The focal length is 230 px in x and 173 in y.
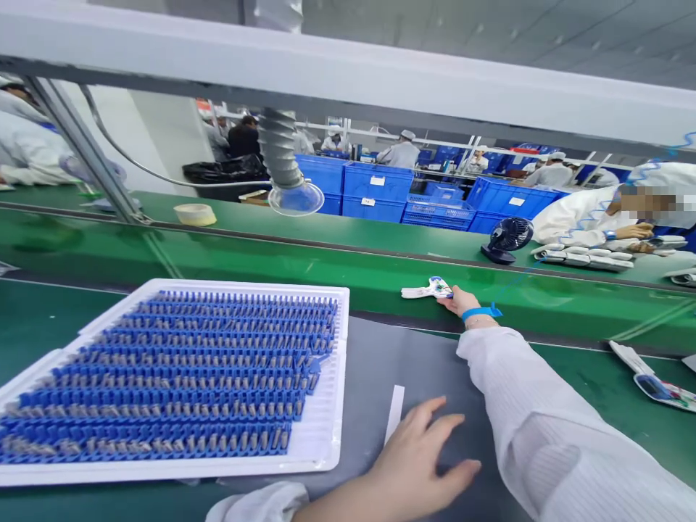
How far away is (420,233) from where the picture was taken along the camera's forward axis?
1.036m

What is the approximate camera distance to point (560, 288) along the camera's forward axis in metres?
1.167

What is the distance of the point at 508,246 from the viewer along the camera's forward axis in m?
0.730

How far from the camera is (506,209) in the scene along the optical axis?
1844 millimetres

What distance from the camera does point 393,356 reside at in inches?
15.80

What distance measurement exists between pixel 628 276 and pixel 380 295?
1.107 meters

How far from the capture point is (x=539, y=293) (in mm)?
1195

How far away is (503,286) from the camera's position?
130.1cm

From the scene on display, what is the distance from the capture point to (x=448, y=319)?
1.587 feet

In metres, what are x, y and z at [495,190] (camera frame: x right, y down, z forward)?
(1.232, -0.788, 1.765)

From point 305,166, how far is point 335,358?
2.021m

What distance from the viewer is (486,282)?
2.997ft

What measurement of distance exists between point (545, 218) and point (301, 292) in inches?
50.36

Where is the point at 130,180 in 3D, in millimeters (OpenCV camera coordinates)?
(-1268, -629, 1489)

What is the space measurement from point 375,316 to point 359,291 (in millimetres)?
107

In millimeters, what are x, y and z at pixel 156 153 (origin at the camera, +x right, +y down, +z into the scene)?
(-1365, -1031, 1807)

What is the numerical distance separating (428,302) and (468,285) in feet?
1.451
